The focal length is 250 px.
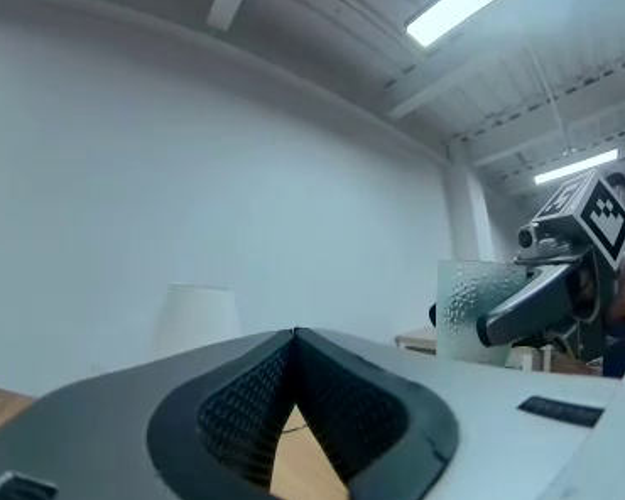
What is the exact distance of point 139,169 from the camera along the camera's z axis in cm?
99.1

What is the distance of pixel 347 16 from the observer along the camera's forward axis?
1203 mm

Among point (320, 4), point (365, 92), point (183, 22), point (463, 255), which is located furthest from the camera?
point (463, 255)

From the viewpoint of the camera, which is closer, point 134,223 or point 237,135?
point 134,223

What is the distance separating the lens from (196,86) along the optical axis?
1.14 meters

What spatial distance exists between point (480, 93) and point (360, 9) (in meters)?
1.42

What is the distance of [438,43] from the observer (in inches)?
53.40

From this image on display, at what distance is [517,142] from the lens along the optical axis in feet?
6.90

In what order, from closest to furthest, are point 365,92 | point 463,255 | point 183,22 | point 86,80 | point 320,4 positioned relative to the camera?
point 86,80 < point 183,22 < point 320,4 < point 365,92 < point 463,255

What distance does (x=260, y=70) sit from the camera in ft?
4.39

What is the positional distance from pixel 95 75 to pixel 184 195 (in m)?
0.81

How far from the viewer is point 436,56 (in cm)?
143.0

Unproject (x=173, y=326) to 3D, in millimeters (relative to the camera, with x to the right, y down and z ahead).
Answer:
(-238, 142, 415)

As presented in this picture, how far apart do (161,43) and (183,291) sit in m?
1.50

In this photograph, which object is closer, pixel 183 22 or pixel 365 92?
pixel 183 22

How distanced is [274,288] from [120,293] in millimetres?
724

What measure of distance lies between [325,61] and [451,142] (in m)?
1.78

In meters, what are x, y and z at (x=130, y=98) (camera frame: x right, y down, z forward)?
(-0.915, -0.717, 0.947)

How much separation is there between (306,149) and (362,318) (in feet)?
3.75

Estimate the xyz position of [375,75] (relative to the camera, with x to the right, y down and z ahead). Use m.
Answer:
(0.540, -1.395, 1.728)

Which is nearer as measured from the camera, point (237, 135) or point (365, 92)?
point (237, 135)

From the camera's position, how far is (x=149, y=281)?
100.8 cm

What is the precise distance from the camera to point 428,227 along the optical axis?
7.230ft
